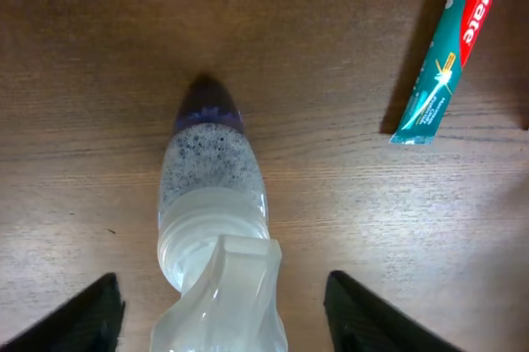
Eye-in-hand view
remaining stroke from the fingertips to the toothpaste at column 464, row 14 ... 13.5 cm
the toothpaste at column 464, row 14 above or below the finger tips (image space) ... above
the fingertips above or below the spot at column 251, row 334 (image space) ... above
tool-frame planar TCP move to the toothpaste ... 13.8 cm right / 7.7 cm up
